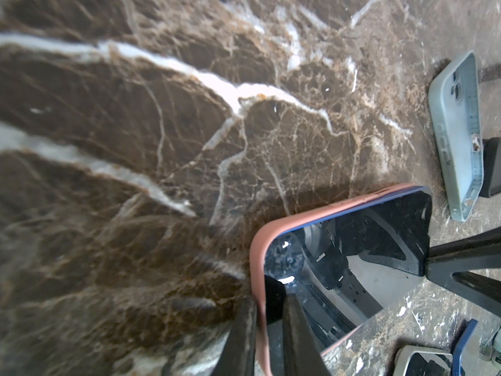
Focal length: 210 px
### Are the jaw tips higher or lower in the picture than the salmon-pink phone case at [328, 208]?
Lower

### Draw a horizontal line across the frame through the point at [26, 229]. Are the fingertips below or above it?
Below

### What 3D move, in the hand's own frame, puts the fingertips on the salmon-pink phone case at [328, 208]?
Right: 3.1 centimeters, then up: 3.1 centimeters, then forward: 2.8 centimeters

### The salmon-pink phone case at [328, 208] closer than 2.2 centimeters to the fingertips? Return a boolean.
False

